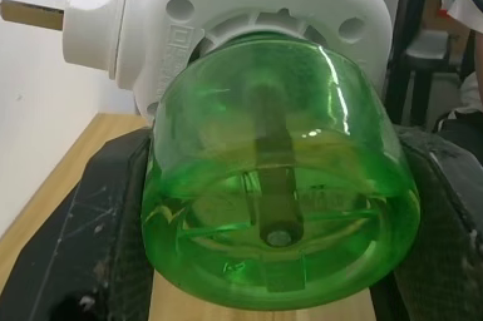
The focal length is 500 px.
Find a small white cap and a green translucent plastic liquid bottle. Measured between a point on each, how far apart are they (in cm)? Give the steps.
Small white cap: at (93, 14), depth ≈ 10.3 cm
Green translucent plastic liquid bottle: at (280, 205), depth ≈ 7.1 cm
Offset in the image plane ≈ 4.8 cm
Depth offset = 10.3 − 7.1 = 3.2 cm
Total distance = √(offset in the image plane² + depth offset²) = √(4.8² + 3.2²) = 5.8 cm
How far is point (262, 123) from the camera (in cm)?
7.1
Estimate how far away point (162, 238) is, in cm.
7.2
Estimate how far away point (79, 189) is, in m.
0.072
